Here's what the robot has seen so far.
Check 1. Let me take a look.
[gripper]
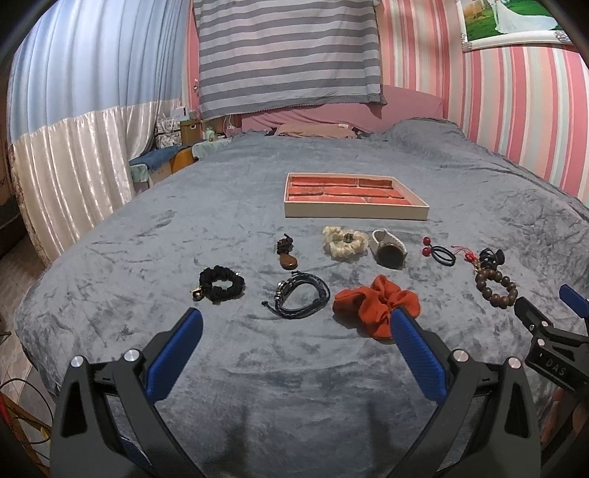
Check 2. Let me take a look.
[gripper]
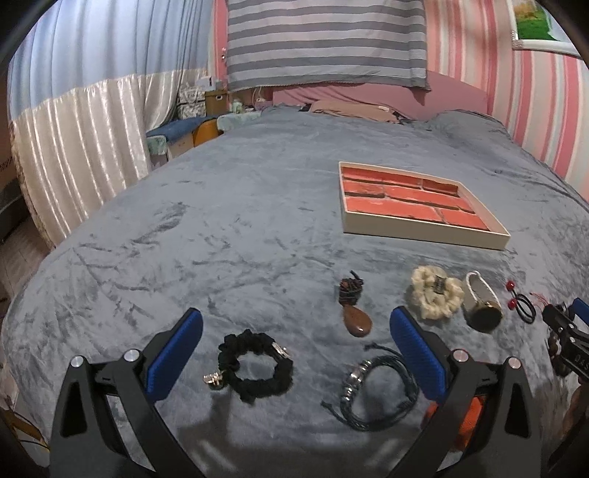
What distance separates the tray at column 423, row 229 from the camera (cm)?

Roughly 30.2 centimeters.

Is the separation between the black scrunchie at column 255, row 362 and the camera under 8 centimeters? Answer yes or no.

No.

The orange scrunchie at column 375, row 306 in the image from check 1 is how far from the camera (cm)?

Roughly 21.6 centimeters.

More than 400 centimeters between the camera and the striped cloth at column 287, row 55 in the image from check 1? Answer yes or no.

No.

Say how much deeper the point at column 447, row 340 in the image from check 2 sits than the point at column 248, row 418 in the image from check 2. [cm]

Roughly 4.8 centimeters.

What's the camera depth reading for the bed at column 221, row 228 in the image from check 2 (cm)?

Roughly 33.3 centimeters.

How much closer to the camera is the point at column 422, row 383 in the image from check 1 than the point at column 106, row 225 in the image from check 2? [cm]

27.8 centimeters.

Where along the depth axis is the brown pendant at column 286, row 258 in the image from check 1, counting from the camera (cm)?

Roughly 35.2 centimeters.

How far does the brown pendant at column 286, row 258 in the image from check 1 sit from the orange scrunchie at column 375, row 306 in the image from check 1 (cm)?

Roughly 17.1 centimeters.

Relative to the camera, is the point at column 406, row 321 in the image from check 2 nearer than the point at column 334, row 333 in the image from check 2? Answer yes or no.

Yes.

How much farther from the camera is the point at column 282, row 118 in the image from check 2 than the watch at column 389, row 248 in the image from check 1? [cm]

86.8 centimeters.

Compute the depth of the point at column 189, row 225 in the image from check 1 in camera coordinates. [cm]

Roughly 45.4 centimeters.

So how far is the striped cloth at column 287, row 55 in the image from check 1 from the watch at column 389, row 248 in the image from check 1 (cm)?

Roughly 208.4 centimeters.

